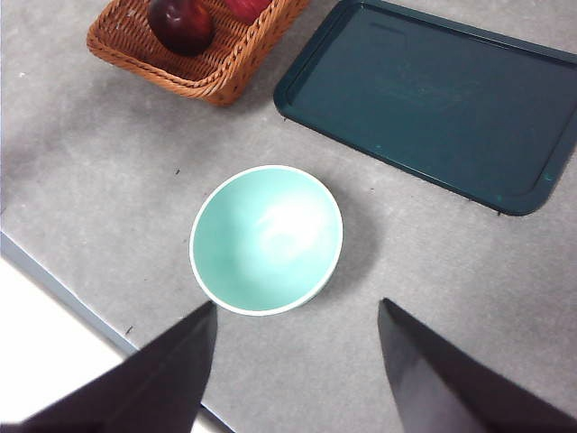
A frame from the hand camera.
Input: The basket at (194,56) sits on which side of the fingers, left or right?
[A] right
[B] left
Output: B
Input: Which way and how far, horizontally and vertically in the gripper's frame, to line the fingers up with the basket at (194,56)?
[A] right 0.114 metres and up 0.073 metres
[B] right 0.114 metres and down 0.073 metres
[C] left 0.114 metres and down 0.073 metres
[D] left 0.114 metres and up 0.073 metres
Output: D
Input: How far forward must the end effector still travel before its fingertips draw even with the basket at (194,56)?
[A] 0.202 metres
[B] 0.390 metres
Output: B
